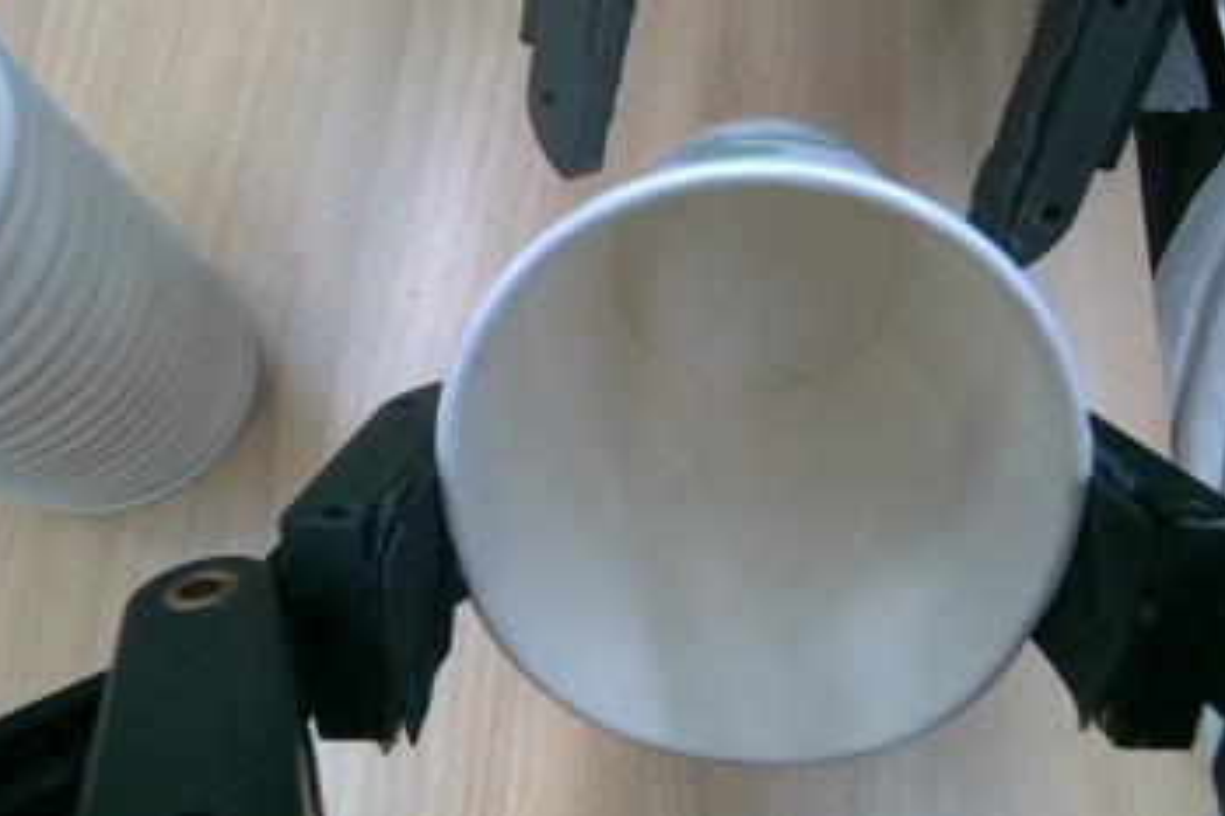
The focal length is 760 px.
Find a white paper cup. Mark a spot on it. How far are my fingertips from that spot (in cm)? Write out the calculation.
Where the fingertips would meet: at (712, 464), depth ≈ 11.2 cm
White paper cup: at (764, 446), depth ≈ 12.2 cm
Forward = object depth - fingertip depth = 12.2 - 11.2 = 1.0 cm
Right of the fingertips ≈ 0.9 cm
Down from the fingertips ≈ -0.2 cm
Total distance = √(forward² + right² + down²) = √(1.0² + 0.9² + (-0.2)²) = 1.4 cm
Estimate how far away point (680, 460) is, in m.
0.119
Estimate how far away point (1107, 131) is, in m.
0.099
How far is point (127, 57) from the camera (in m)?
0.218
